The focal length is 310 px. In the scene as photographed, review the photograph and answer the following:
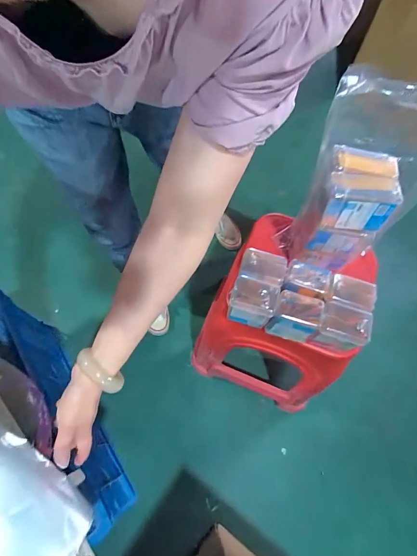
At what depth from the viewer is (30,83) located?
27.4cm

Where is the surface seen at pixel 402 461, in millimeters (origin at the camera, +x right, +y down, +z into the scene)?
(941, 887, 1513)

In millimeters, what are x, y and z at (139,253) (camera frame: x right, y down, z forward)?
(-81, -29, 371)

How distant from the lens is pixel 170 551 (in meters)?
0.840

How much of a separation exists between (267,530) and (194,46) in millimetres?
1136

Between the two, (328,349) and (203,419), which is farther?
(203,419)

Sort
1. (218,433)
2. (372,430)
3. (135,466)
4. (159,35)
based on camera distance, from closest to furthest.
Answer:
(159,35)
(135,466)
(218,433)
(372,430)

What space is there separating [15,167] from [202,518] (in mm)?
1475

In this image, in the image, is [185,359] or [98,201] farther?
[185,359]

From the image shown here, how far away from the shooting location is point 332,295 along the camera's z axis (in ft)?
1.777

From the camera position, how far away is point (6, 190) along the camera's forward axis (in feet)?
4.285

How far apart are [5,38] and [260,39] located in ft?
0.604

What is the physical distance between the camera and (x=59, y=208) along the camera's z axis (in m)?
1.343

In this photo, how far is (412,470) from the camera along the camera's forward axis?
1450 millimetres

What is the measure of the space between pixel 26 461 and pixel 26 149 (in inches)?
53.18

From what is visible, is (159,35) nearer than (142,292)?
Yes

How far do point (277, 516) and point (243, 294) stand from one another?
0.787 meters

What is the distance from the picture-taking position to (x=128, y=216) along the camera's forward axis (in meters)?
0.767

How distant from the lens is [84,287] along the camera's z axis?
1.207 metres

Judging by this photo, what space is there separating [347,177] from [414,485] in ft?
4.947

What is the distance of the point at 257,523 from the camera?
903 millimetres

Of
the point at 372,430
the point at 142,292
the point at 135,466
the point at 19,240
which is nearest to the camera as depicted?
the point at 142,292

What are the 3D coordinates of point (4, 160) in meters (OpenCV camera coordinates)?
(-0.857, -0.491, 1.310)
